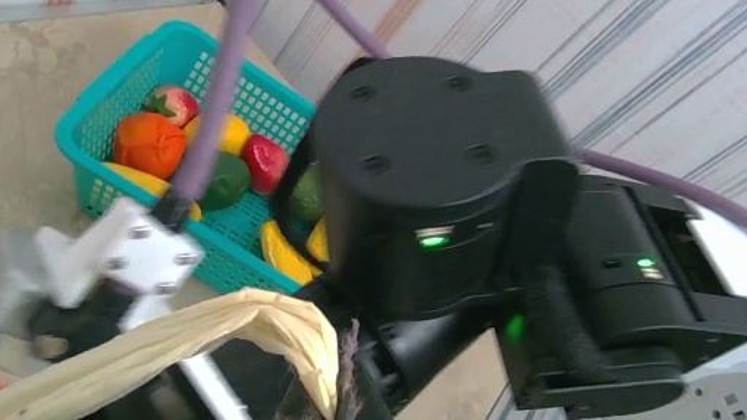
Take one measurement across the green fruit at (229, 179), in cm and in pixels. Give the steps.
Actual size ≈ 5.9 cm
Edges: (218, 209), (237, 158)
Size in pixels = √((237 − 218)² + (209 − 158)²) = 54 px
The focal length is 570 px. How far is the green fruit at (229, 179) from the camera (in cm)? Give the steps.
Distance = focal length × actual size ÷ size in pixels = 570 × 5.9 ÷ 54 = 62.3 cm
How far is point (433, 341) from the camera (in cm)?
19.7
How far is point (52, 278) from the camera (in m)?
0.140
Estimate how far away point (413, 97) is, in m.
0.157
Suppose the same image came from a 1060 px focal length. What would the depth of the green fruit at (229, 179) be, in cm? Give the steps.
Distance = focal length × actual size ÷ size in pixels = 1060 × 5.9 ÷ 54 = 115.8 cm
